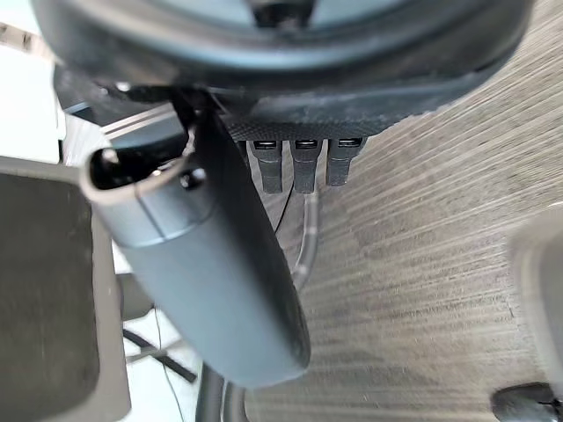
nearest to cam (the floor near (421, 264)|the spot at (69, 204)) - The spot at (69, 204)
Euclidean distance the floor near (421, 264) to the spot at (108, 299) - 0.59 meters
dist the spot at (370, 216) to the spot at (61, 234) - 0.60 meters
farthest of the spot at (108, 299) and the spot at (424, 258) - The spot at (424, 258)
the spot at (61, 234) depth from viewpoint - 0.26 meters
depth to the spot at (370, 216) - 0.67 meters
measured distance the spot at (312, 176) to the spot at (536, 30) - 0.63 meters
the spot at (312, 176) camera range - 0.16 meters
